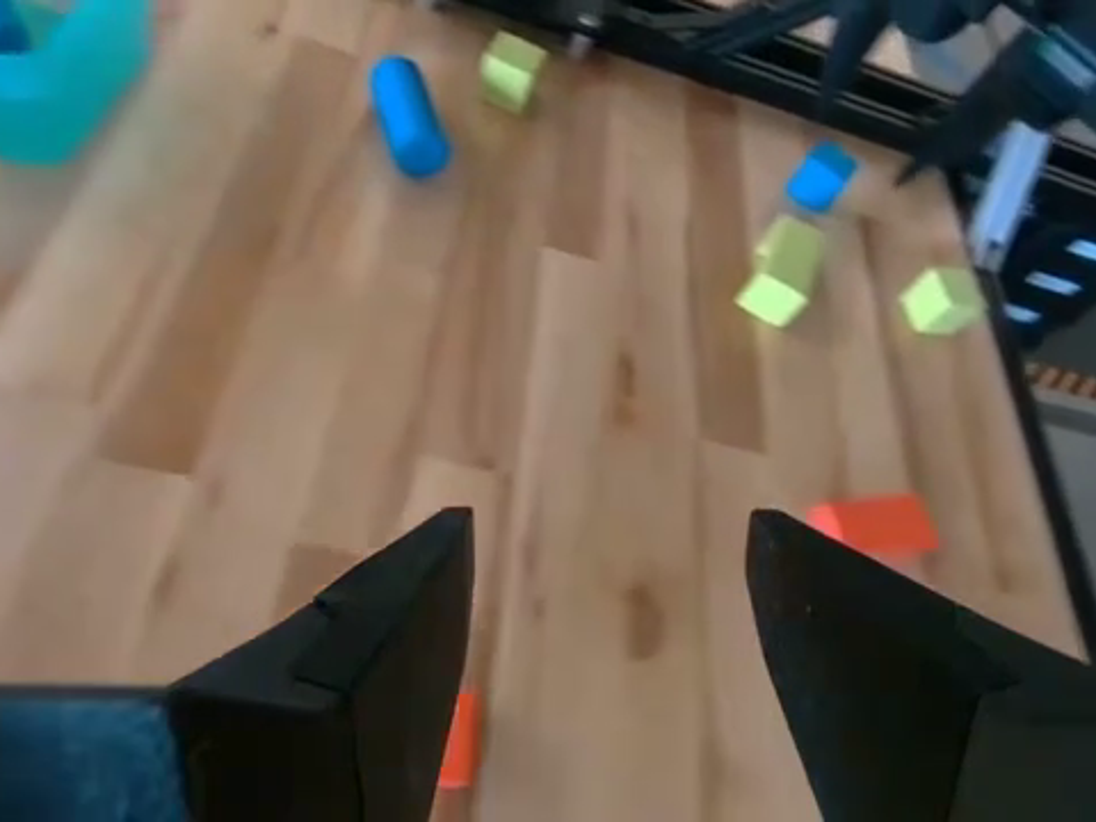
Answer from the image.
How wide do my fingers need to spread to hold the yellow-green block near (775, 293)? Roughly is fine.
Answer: 0.04m
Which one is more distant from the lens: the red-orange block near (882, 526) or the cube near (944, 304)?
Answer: The cube
